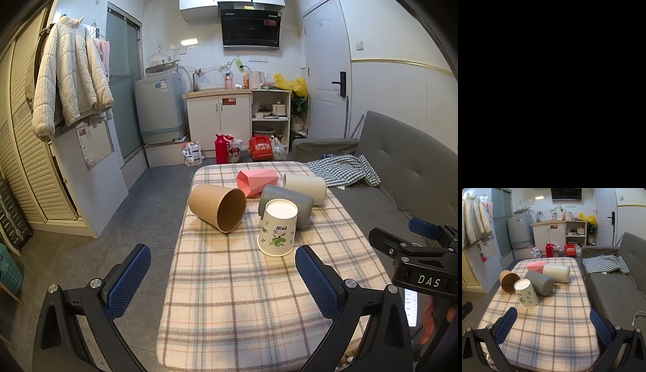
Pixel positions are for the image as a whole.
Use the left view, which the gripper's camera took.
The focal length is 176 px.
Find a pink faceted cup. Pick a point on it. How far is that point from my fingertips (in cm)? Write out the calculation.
Where the fingertips would meet: at (222, 241), depth ≈ 13.1 cm
Pink faceted cup: at (257, 182), depth ≈ 42.5 cm
Forward = object depth - fingertip depth = 42.5 - 13.1 = 29.4 cm
Right of the fingertips ≈ 8.6 cm
Down from the fingertips ≈ -6.8 cm
Total distance = √(forward² + right² + down²) = √(29.4² + 8.6² + (-6.8)²) = 31.4 cm
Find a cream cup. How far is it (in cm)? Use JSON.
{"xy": [305, 184], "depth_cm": 36.8}
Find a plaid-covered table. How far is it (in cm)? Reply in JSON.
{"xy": [243, 300], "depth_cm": 22.6}
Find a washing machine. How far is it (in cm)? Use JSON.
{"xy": [159, 109], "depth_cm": 168.1}
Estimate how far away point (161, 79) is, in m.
1.491
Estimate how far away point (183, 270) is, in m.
0.277
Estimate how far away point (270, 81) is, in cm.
176.6
